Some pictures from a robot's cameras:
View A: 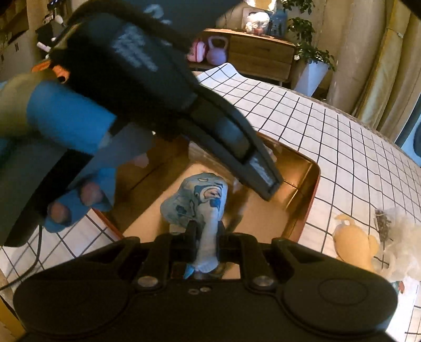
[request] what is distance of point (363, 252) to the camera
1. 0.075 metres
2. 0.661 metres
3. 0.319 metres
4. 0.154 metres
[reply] 4.
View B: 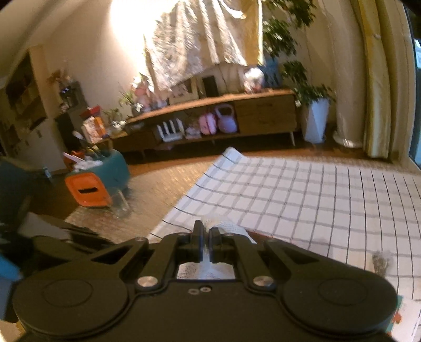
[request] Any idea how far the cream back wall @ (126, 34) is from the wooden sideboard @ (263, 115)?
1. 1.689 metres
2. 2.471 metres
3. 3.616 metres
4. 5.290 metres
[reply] 1.
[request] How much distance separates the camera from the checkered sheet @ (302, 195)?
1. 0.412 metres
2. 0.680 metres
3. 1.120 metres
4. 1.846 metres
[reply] 1.
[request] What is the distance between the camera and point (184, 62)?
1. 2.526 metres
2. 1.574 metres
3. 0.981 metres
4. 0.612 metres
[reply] 2.
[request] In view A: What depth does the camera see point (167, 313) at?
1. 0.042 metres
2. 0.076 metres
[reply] 1.
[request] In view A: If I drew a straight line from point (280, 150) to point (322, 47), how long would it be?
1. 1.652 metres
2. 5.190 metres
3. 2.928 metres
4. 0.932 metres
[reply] 1.
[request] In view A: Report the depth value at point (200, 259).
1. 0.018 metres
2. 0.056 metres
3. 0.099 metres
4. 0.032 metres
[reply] 3.
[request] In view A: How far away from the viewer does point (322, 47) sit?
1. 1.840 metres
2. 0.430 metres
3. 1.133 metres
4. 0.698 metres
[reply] 3.
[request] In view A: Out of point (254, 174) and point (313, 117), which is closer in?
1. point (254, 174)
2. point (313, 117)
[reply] 1.
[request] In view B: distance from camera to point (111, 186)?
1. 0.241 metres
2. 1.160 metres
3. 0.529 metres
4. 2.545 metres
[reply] 3.
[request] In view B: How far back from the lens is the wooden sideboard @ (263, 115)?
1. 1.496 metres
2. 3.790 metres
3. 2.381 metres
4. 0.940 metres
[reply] 1.
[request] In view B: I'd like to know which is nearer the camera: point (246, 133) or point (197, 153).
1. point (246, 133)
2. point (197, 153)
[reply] 1.
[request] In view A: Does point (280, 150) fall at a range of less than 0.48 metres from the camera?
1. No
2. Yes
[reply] 2.
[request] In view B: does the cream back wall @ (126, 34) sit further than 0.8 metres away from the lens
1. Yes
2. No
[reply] 1.
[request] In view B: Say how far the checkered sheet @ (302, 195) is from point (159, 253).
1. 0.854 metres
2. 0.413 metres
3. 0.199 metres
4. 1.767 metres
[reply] 2.
